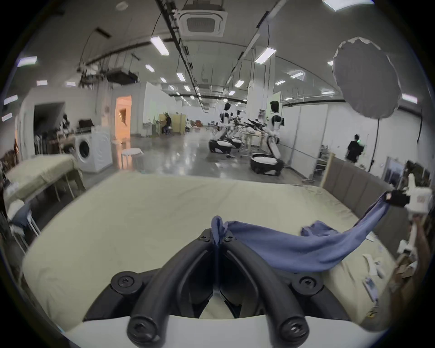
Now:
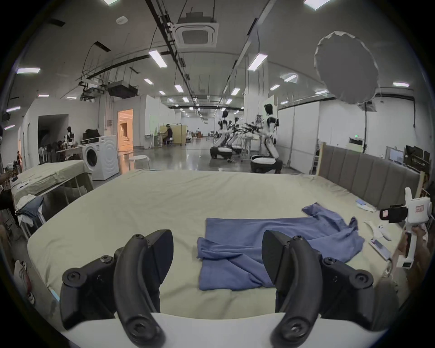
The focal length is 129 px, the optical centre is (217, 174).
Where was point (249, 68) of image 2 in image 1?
[256, 61]
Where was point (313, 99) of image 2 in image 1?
[318, 98]
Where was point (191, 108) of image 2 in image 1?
[192, 97]
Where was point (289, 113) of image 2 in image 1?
[295, 112]
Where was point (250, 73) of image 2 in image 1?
[256, 66]
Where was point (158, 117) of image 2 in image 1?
[158, 105]
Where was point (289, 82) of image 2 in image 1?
[295, 78]
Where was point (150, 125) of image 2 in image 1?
[149, 113]
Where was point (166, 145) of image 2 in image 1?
[164, 134]
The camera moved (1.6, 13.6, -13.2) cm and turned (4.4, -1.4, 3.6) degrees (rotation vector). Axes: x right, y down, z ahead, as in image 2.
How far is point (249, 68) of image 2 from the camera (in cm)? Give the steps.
In image 1: (256, 61)
Lens distortion: too large to triangulate
Estimated depth ≈ 370.5 cm
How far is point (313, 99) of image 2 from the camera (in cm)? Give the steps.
In image 1: (318, 98)
Lens distortion: too large to triangulate
Estimated depth ≈ 627.2 cm
